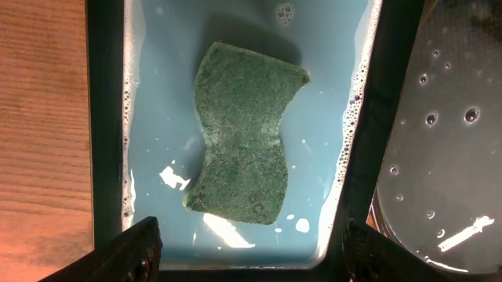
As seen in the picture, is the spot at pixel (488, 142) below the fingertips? no
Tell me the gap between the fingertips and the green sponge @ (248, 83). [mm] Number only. 92
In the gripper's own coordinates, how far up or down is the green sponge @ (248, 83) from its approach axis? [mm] 35 up
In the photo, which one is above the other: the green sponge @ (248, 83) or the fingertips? the green sponge @ (248, 83)
